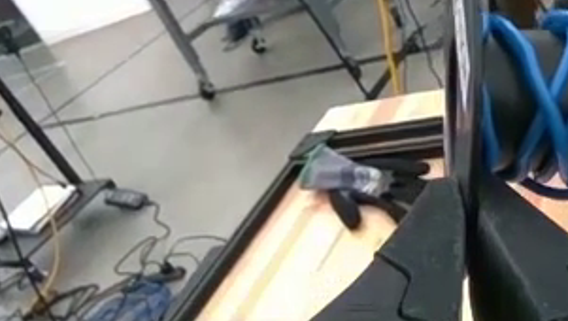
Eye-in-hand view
Q1. What is the distance between the point at (250, 40) and the point at (31, 176), measured point to point? Use meters. Tell me briefly.
A1. About 1.48 meters, straight-line.

Q2. Of the point at (463, 229) and the point at (31, 176), which lies nearer to the camera? Tell me briefly.
A2. the point at (463, 229)

Q3. Say whether the point at (27, 270) sits closer to the lens than the point at (493, 31) does. (yes/no)
A3. No.

Q4. I want the one farther from the camera, the point at (402, 67) or the point at (250, 40). Tell me briefly.
A4. The more distant is the point at (250, 40).

Q5. At what distance from the camera does the point at (295, 33) appear? Use meters. Tell me briefly.
A5. I'd say 3.97 meters.

Q6. need distance the point at (493, 31) to the point at (463, 229)
Use meters. Tell me briefly.
A6. My estimate is 0.05 meters.

